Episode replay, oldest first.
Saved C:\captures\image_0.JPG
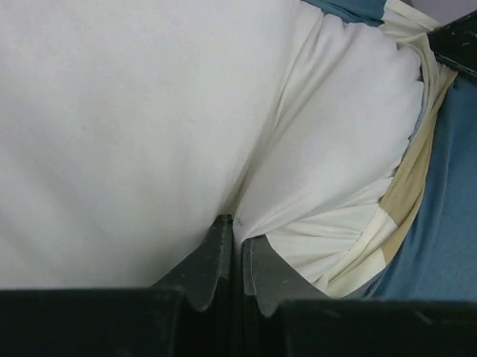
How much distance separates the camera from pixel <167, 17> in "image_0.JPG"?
The image puts pixel <167, 17> in "image_0.JPG" at a depth of 151 mm.
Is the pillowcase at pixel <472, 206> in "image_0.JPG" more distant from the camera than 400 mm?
no
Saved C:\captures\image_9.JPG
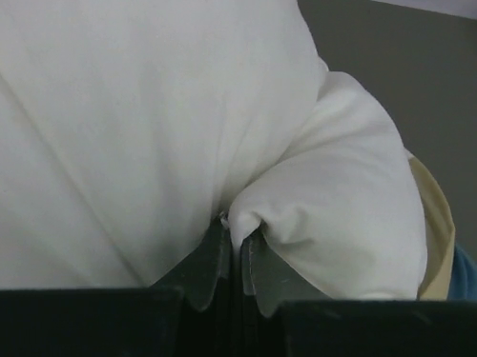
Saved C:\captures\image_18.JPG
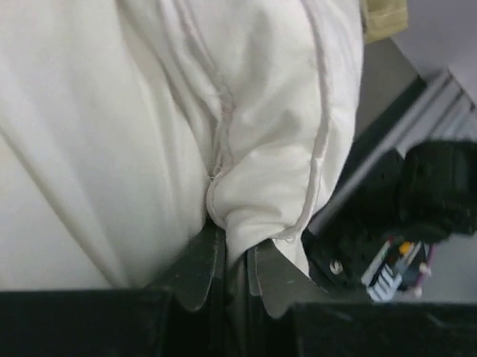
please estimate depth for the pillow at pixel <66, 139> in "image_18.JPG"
The pillow at pixel <66, 139> in "image_18.JPG" is at a depth of 133 mm.
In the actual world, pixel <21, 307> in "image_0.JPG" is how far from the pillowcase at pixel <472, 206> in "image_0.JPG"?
The straight-line distance between pixel <21, 307> in "image_0.JPG" and the pillowcase at pixel <472, 206> in "image_0.JPG" is 235 mm.
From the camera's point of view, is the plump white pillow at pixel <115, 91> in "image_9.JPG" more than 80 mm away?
yes
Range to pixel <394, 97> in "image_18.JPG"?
Pixel <394, 97> in "image_18.JPG" sits 531 mm from the camera.
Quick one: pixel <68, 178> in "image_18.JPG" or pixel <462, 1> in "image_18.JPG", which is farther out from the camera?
From the camera's viewpoint, the farther of pixel <462, 1> in "image_18.JPG" and pixel <68, 178> in "image_18.JPG" is pixel <462, 1> in "image_18.JPG".
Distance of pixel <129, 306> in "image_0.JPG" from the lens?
The camera depth at pixel <129, 306> in "image_0.JPG" is 33 mm.
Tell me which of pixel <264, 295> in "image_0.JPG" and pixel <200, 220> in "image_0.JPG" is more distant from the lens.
Between pixel <264, 295> in "image_0.JPG" and pixel <200, 220> in "image_0.JPG", the greater distance from the camera belongs to pixel <200, 220> in "image_0.JPG".
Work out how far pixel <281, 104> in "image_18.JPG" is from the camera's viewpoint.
Pixel <281, 104> in "image_18.JPG" appears at a camera distance of 123 mm.
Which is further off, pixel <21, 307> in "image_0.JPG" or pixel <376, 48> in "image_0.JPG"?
Seen from the camera, of pixel <21, 307> in "image_0.JPG" and pixel <376, 48> in "image_0.JPG" the further one is pixel <376, 48> in "image_0.JPG".
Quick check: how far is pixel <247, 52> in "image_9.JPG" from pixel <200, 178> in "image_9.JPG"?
The segment joining pixel <247, 52> in "image_9.JPG" and pixel <200, 178> in "image_9.JPG" has a length of 58 mm.
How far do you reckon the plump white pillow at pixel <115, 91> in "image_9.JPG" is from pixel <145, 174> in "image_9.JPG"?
From the plump white pillow at pixel <115, 91> in "image_9.JPG" to pixel <145, 174> in "image_9.JPG" it is 38 mm.
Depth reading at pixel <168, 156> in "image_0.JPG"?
The camera is separated from pixel <168, 156> in "image_0.JPG" by 145 mm.
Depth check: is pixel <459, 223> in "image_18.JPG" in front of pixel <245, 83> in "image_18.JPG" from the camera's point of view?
no
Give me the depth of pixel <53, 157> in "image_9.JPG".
The distance from the camera to pixel <53, 157> in "image_9.JPG" comes out to 153 mm.
